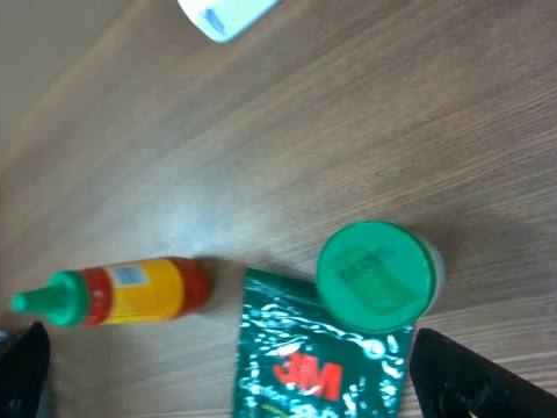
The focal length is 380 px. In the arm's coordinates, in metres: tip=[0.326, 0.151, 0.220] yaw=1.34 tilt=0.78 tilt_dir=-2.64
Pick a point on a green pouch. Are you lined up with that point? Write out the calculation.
Green pouch: at (322, 370)
Where the gripper would land if lowered straight down: (373, 295)
Gap right in the picture ≈ -0.059 m
Gap up in the picture ≈ -0.069 m
Picture right, in the arm's axes = (cos(yaw), sin(yaw)) = (cos(1.34), sin(1.34)) = (0.229, 0.973)
Picture up, in the arm's axes = (-sin(yaw), cos(yaw)) = (-0.973, 0.229)
Move = gap right × picture right + gap up × picture up = -0.059 × (0.229, 0.973) + (-0.069) × (-0.973, 0.229) = (0.054, -0.073) m
New position = tip + move = (0.326, 0.151) + (0.054, -0.073) = (0.380, 0.078) m
Length of the move = √(0.054² + (-0.073)²) = 0.091 m
Lined up (within 0.02 m)? 0.091 ≥ 0.02, so no
